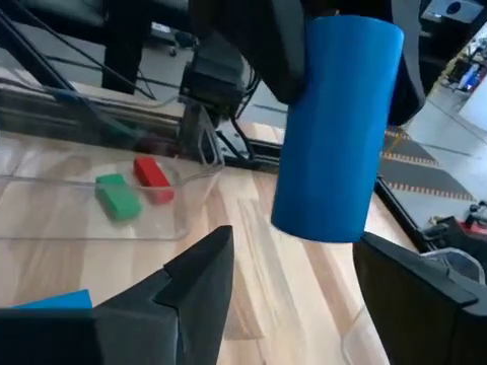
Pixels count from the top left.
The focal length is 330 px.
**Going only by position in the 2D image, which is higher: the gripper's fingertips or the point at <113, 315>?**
the gripper's fingertips

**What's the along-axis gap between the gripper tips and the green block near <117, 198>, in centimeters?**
18.8 centimeters

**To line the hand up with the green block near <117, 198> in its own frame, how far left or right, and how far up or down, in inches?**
6.2 inches to the left and 2.6 inches down

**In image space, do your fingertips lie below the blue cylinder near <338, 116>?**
yes

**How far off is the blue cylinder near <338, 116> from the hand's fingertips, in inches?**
1.7 inches

